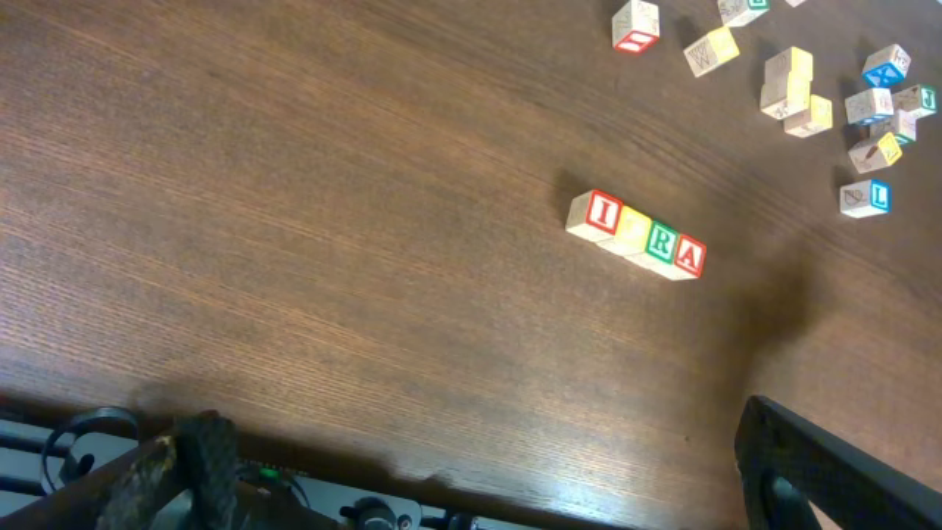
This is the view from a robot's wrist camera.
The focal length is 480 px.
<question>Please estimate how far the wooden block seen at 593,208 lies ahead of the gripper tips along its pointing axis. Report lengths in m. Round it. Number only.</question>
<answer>0.29</answer>
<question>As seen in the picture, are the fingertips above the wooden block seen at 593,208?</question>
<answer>no</answer>
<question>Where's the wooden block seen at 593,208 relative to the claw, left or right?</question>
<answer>right</answer>
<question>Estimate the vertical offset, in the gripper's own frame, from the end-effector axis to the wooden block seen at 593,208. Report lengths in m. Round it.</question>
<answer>down: 0.05</answer>
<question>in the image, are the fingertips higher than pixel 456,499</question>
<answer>yes</answer>
